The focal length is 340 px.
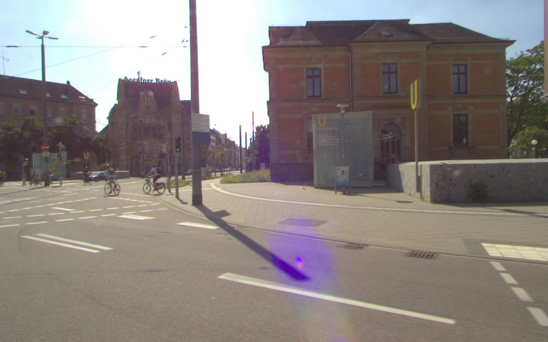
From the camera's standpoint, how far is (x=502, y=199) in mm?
11877

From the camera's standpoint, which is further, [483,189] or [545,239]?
[483,189]

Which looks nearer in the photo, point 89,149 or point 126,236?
point 126,236

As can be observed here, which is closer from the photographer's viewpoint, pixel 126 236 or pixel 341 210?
pixel 126 236

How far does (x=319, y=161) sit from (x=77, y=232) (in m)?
14.1

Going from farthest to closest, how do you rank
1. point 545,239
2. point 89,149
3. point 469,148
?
point 89,149, point 469,148, point 545,239

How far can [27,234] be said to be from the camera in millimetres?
8121

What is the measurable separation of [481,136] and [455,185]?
20.5 metres

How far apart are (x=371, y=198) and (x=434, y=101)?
1862 cm

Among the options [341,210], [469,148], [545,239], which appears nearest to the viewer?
[545,239]

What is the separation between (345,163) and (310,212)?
30.1ft

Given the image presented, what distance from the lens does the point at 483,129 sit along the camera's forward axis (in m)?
29.0

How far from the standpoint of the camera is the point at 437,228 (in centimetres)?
832

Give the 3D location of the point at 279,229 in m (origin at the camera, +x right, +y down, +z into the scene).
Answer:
(0.15, 1.48, 9.13)

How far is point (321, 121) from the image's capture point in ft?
66.1

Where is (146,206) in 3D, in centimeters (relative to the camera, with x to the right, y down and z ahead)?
(-543, 145, 1457)

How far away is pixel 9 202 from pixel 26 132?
56.6 metres

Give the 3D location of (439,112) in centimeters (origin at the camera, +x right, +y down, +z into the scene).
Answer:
(1389, -475, 2902)

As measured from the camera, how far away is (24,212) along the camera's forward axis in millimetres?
12368

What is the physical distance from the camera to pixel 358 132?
19.9 meters

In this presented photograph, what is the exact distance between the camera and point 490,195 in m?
11.9

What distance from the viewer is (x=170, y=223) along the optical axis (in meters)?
10.0

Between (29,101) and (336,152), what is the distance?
70.9 metres
